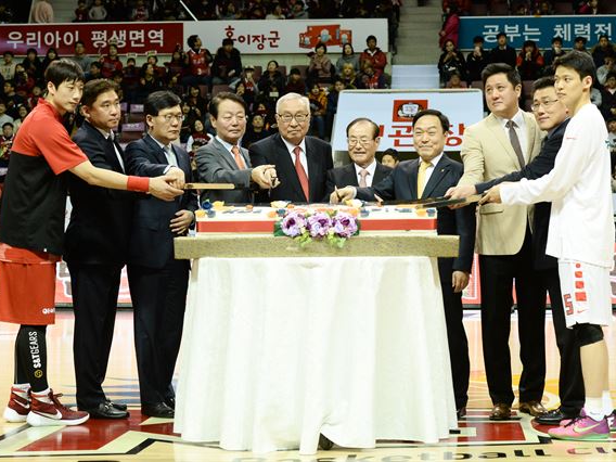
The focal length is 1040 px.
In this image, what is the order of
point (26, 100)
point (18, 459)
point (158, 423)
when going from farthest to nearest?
1. point (26, 100)
2. point (158, 423)
3. point (18, 459)

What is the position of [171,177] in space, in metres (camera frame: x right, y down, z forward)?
(-0.72, -0.29, 5.52)

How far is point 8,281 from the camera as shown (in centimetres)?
562

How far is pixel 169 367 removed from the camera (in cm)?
609

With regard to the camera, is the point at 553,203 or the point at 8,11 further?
the point at 8,11

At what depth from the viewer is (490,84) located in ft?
19.2

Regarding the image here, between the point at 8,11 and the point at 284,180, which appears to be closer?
the point at 284,180

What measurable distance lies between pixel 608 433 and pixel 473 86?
1314cm

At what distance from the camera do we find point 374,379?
190 inches

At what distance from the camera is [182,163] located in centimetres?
618

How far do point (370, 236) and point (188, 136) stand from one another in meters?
12.4

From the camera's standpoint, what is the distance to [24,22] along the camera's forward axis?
2192 cm

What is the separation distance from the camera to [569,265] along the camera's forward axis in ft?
16.9

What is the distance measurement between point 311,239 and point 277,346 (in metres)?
0.53

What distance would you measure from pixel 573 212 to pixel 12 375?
426cm

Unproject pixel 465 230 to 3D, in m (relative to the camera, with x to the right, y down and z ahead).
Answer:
(0.89, 0.00, 5.83)

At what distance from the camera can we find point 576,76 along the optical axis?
5.24 m

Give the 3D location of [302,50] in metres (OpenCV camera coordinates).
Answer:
(-0.11, -3.45, 19.83)

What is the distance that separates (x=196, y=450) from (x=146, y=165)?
1754 millimetres

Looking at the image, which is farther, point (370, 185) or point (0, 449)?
point (370, 185)

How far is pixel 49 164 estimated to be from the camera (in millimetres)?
5601

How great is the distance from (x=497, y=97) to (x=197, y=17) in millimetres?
15627

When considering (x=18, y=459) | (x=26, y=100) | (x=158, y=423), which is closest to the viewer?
(x=18, y=459)
